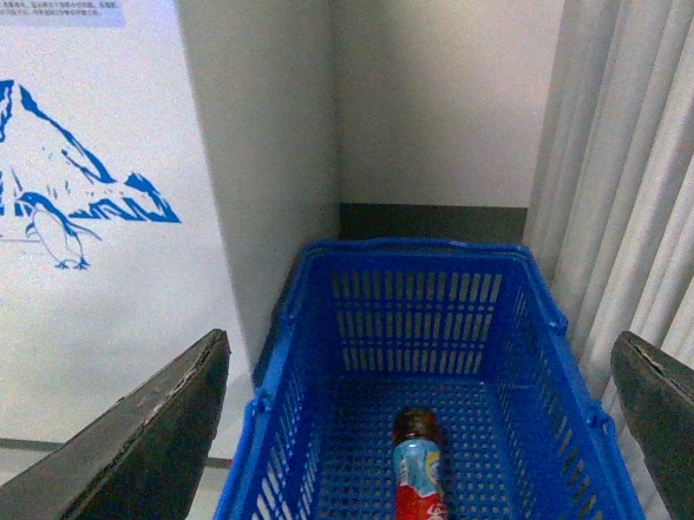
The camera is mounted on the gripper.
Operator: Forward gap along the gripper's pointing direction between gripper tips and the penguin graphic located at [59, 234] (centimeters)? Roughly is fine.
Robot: 29 cm.
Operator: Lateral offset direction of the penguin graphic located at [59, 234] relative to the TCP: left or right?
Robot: Left.
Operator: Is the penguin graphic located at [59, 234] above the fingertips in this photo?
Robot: Yes.
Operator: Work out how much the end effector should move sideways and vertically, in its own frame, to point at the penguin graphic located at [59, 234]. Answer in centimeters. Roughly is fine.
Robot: Left 29 cm; down 13 cm.
